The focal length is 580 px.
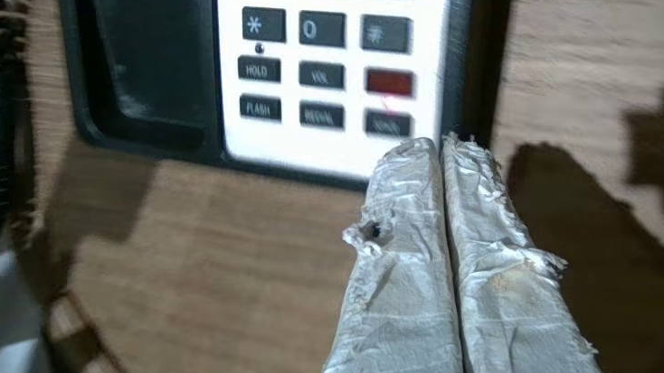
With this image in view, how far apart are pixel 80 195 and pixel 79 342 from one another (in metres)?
0.075

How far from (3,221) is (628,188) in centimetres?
27.4

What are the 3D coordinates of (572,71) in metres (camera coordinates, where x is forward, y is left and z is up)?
(0.173, -0.074, 0.036)

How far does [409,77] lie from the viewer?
6.30 inches

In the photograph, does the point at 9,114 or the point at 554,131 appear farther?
the point at 9,114

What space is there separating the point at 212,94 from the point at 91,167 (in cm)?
10.4

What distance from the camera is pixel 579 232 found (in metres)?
0.179

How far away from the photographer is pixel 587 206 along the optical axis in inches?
6.97

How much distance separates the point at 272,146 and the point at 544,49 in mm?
91

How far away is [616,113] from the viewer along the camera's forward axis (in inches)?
6.65

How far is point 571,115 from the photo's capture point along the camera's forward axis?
175 mm

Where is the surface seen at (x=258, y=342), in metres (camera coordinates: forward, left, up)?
(0.244, 0.030, -0.065)

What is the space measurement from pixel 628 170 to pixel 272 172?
0.112m

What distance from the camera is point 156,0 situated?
0.196m

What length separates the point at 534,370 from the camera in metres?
0.072

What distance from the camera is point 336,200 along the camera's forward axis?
217 millimetres

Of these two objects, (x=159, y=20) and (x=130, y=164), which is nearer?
(x=159, y=20)

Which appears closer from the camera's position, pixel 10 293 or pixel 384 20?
pixel 384 20

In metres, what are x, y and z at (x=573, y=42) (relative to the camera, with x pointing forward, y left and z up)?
(0.171, -0.074, 0.044)

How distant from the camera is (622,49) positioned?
16.5 cm

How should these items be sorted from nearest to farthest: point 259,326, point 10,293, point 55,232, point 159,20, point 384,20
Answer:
point 384,20, point 159,20, point 259,326, point 55,232, point 10,293

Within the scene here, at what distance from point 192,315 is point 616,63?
196 mm

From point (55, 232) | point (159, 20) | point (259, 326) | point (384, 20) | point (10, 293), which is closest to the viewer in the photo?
point (384, 20)
